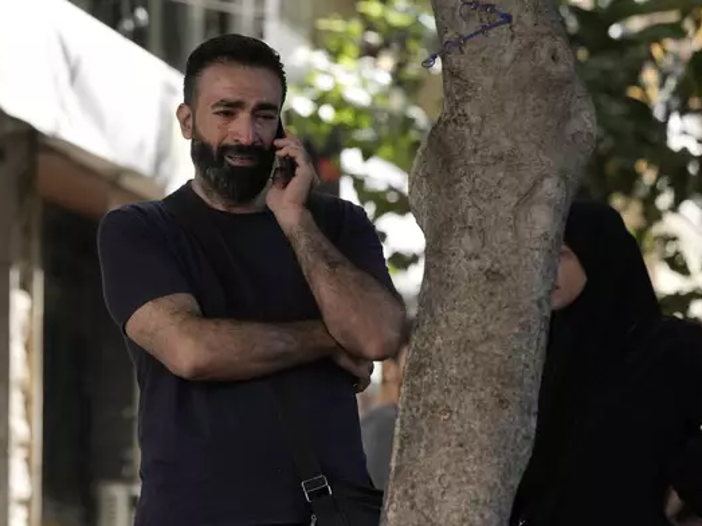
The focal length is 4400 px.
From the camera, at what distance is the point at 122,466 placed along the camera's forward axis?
86.0 ft

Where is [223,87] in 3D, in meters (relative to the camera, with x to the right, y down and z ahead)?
(-0.28, -0.39, 9.75)

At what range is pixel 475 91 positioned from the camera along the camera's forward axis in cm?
848

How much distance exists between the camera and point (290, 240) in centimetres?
959

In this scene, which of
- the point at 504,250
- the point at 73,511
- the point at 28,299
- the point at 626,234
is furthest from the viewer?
the point at 73,511

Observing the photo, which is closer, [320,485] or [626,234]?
[320,485]

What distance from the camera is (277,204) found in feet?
31.8

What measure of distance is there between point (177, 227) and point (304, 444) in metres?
0.78

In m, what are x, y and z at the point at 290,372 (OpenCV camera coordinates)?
(-0.13, 0.23, 9.39)

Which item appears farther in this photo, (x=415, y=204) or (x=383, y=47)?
(x=383, y=47)

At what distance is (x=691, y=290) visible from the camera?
69.0 feet

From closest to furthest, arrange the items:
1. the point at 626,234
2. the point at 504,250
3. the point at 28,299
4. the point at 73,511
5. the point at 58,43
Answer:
the point at 504,250
the point at 626,234
the point at 58,43
the point at 28,299
the point at 73,511

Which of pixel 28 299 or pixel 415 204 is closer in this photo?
pixel 415 204

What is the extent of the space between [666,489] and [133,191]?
12415 millimetres

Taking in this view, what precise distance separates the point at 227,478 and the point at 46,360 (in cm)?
1559

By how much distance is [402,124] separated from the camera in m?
22.4

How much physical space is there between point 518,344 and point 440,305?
221 millimetres

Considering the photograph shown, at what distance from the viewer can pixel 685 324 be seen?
37.9ft

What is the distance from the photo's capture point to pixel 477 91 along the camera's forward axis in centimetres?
847

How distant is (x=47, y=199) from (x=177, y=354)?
15.3 meters

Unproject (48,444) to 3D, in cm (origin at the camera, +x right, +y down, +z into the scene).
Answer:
(-168, 101, 2447)

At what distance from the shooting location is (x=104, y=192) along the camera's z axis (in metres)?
24.5

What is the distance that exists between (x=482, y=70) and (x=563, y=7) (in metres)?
14.0
